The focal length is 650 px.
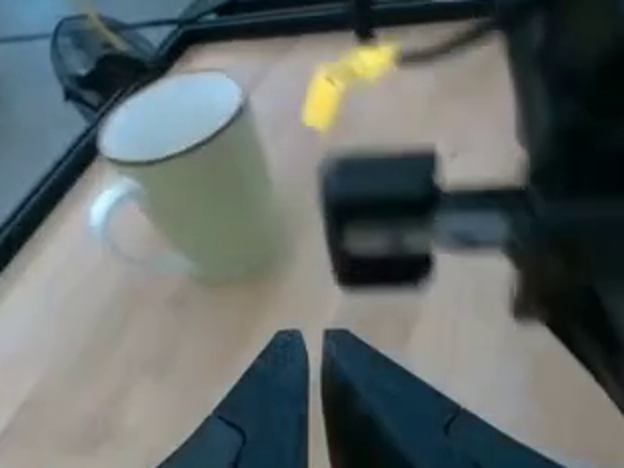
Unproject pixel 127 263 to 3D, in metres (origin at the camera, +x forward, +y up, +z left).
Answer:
(0.483, -0.022, 0.142)

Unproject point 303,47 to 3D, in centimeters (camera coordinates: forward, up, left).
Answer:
(65.4, 18.8, 1.1)

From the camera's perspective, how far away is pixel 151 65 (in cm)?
68.2

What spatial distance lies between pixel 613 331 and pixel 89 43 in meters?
1.802

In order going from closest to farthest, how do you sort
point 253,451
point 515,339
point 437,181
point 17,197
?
1. point 253,451
2. point 437,181
3. point 515,339
4. point 17,197

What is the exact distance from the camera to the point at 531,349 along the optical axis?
1.143 ft

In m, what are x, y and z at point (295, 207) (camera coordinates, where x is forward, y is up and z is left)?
(0.480, 0.020, 0.014)

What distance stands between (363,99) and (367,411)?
50.1cm

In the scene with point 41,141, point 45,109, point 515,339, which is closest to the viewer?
point 515,339

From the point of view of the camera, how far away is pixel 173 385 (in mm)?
390

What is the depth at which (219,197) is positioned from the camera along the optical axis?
1.263ft

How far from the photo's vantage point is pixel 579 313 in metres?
0.191

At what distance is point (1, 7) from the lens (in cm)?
394.8

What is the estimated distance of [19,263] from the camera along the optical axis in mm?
521

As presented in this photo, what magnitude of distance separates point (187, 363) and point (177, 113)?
0.154 meters

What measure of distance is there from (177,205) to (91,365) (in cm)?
12.9

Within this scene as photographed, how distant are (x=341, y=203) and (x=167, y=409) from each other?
0.813ft

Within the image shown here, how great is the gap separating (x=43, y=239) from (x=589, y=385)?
1.401 ft

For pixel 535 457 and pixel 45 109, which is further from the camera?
pixel 45 109

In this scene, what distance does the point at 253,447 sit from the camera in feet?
0.216

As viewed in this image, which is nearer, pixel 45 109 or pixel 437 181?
pixel 437 181

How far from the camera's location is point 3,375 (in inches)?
17.03

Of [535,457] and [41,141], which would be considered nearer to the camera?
[535,457]
